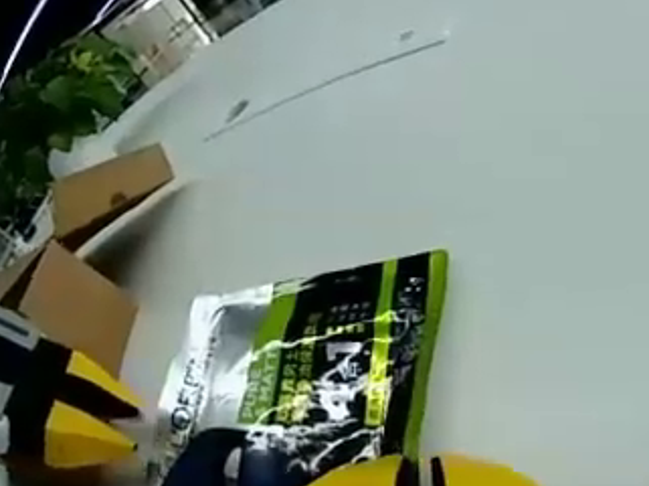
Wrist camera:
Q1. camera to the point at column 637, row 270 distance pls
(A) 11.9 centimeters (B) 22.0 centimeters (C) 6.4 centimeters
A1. (A)

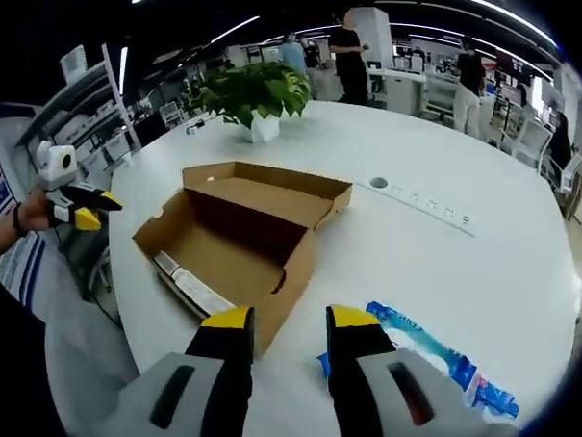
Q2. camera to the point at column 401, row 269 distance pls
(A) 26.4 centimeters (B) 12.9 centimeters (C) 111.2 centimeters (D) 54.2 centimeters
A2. (A)

